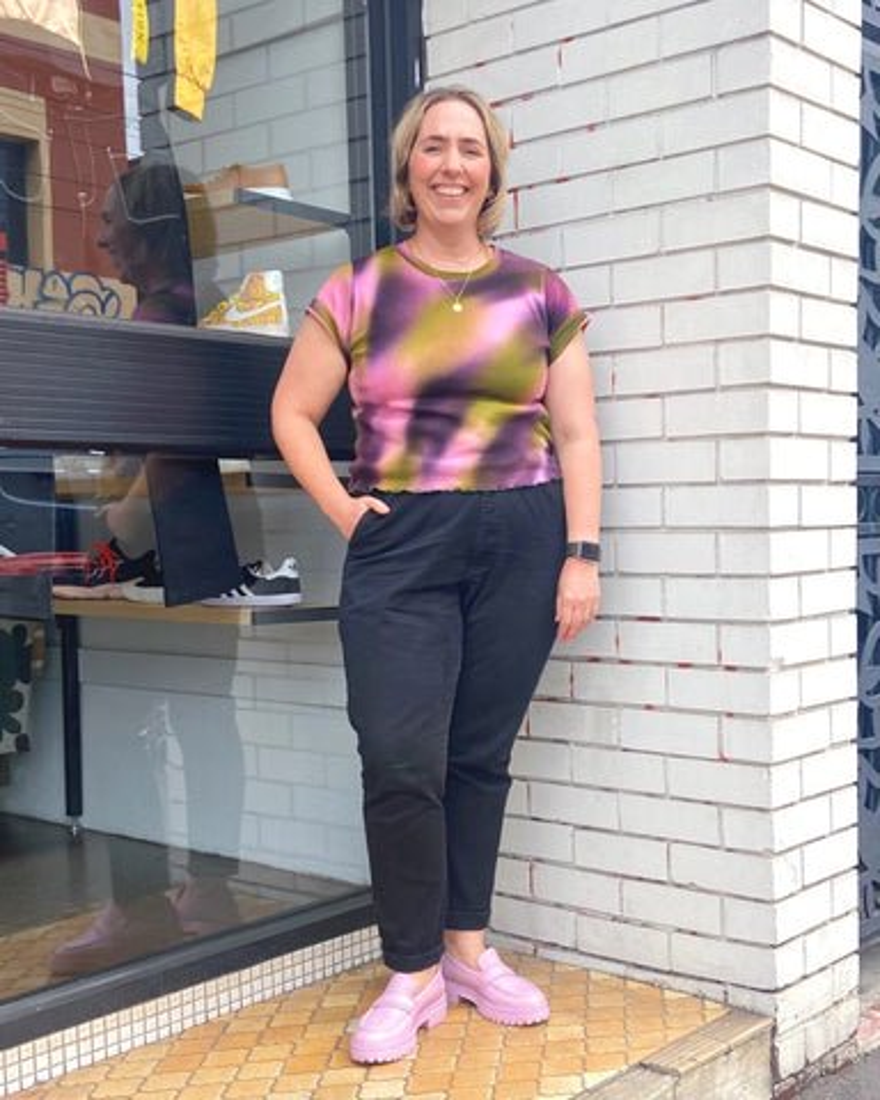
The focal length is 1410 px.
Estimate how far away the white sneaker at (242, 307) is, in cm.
314.3
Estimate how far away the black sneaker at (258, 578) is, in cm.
318.2
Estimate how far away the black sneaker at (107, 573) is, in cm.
291.6
